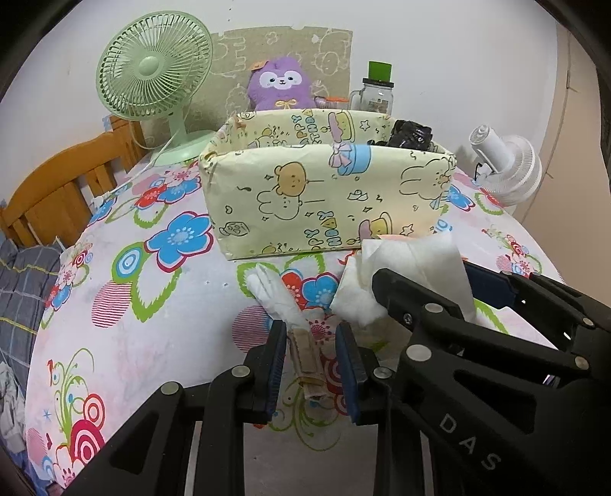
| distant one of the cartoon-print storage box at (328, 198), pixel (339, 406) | the cartoon-print storage box at (328, 198) |
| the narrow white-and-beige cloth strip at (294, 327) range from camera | 0.146 m |
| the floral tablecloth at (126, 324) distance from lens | 0.153 m |
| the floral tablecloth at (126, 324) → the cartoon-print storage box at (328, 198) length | 0.195 m |
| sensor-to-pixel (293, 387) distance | 0.132 m |
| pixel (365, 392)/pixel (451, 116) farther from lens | pixel (451, 116) |
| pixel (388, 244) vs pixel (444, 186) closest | pixel (388, 244) |
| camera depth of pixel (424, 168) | 0.146 m |
